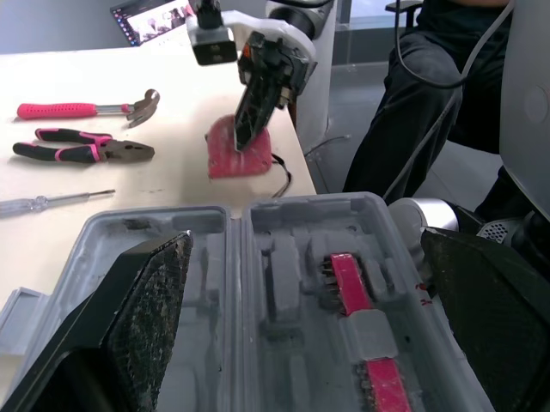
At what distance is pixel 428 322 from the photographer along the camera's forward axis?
0.691 ft

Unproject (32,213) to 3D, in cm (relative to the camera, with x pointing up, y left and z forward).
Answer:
(-0.7, 22.3, 30.3)

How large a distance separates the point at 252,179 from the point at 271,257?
107 millimetres

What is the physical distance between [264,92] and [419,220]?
8.75 inches

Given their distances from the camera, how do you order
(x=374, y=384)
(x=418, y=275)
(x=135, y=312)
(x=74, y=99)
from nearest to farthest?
(x=135, y=312)
(x=374, y=384)
(x=418, y=275)
(x=74, y=99)

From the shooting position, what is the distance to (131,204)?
311 mm

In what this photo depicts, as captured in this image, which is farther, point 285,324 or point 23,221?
point 23,221

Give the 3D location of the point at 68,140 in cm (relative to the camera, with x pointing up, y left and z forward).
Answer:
(7.4, 24.0, 38.4)

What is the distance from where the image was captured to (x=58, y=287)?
223 millimetres

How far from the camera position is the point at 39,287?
24.3 centimetres

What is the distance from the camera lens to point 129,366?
0.06 meters

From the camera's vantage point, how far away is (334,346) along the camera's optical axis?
208mm

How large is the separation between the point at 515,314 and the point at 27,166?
43.3cm

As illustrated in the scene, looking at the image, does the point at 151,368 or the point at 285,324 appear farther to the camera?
the point at 285,324

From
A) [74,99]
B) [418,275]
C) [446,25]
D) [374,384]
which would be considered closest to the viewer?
[374,384]

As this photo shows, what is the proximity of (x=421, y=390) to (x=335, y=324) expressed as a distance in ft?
0.20

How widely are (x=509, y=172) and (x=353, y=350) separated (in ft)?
0.57

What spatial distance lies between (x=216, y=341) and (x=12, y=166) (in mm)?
314

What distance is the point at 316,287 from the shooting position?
23.7 centimetres

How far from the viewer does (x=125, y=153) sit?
0.36 metres

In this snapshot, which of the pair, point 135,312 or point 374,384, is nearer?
point 135,312

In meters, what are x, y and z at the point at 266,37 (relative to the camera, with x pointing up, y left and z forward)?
(0.139, 0.009, 0.279)

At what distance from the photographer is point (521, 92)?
21.0 centimetres
